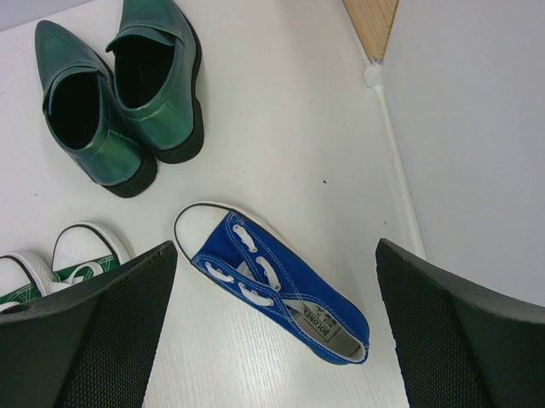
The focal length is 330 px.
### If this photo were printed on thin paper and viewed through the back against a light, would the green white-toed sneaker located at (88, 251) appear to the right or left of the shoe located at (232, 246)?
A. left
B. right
B.

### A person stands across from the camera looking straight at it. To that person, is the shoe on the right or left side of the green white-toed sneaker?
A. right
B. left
B.

